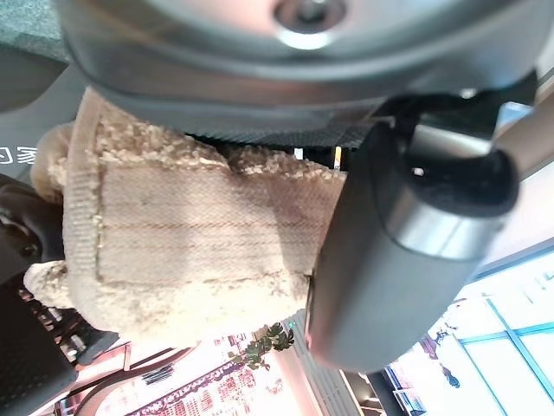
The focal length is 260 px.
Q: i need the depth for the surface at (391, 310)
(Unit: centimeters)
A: 7.0 cm
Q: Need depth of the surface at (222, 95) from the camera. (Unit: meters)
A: 0.054 m
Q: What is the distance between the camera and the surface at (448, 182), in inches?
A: 2.0 in
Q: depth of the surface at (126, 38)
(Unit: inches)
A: 1.8 in
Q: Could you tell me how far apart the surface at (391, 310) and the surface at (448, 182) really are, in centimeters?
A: 3.7 cm
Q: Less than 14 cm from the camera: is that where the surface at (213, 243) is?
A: Yes
